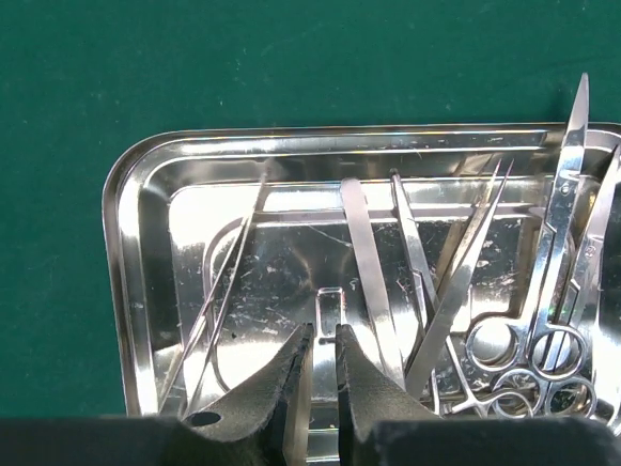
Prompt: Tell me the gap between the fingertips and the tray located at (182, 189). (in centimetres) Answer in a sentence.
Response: Measured from the fingertips, the tray located at (182, 189) is 9.1cm away.

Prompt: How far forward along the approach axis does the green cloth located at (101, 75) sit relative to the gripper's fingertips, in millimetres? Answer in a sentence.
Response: Counting only the direction the gripper points, the green cloth located at (101, 75) is ahead of the jaw tips by 92mm.

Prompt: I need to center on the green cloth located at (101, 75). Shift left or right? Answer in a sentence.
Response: Aligning the TCP with the green cloth located at (101, 75) requires a shift to the left.

